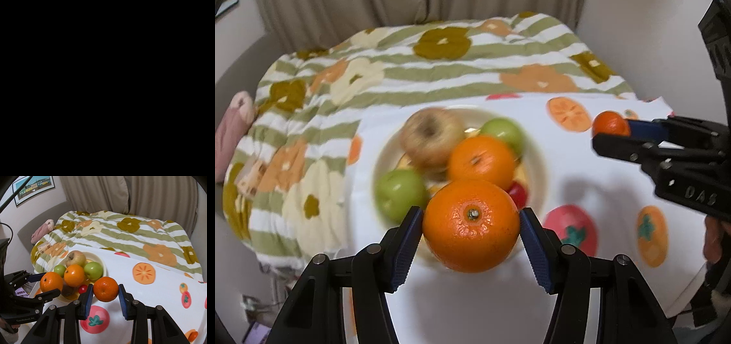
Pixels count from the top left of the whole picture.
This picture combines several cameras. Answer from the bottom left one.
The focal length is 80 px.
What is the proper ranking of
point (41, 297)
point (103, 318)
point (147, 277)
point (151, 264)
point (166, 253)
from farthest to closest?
1. point (166, 253)
2. point (151, 264)
3. point (147, 277)
4. point (103, 318)
5. point (41, 297)

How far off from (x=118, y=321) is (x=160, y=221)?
45.94 inches

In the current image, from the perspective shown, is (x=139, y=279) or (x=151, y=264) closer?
(x=139, y=279)

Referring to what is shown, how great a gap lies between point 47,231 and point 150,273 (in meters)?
1.088

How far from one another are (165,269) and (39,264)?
3.035ft

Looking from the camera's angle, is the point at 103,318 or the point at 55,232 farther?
the point at 55,232

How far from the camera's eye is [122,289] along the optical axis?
9.9cm

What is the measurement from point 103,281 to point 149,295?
0.556ft

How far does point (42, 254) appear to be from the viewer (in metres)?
0.663

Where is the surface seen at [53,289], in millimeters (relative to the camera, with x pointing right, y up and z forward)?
(-95, -55, 127)

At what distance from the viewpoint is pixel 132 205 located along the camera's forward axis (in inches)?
34.00

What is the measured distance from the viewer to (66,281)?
0.636ft

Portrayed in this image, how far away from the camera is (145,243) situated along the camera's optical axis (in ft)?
1.908

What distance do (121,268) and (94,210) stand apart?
4.485ft

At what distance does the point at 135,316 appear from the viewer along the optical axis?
2.29 inches

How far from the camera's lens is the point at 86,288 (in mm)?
205

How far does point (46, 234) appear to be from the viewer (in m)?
0.803

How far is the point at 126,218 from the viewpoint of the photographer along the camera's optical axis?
2.730ft

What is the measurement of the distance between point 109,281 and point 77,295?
0.158 meters

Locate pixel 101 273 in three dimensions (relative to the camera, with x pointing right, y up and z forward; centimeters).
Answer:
(-0.6, -3.7, 22.2)

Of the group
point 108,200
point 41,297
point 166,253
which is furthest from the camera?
point 108,200

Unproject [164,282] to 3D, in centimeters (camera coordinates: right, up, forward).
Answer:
(19.4, -6.8, 20.1)

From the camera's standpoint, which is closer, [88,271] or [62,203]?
[88,271]
